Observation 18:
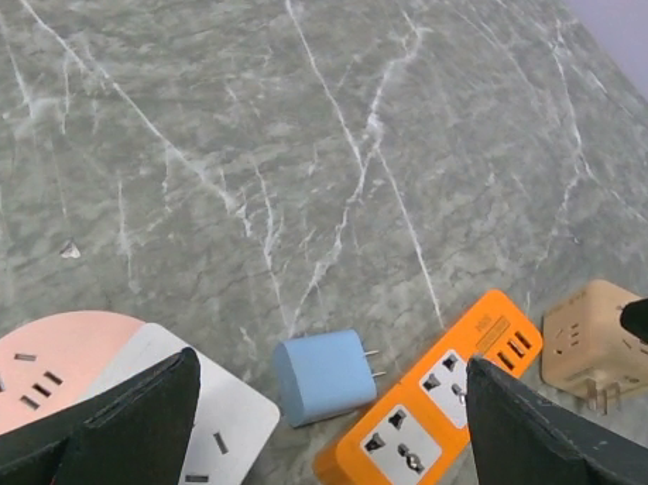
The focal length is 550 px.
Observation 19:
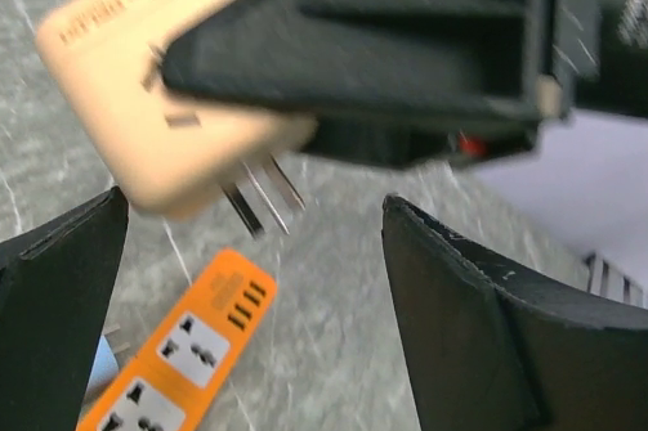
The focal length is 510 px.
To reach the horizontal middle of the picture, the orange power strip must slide right.
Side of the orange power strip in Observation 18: right.
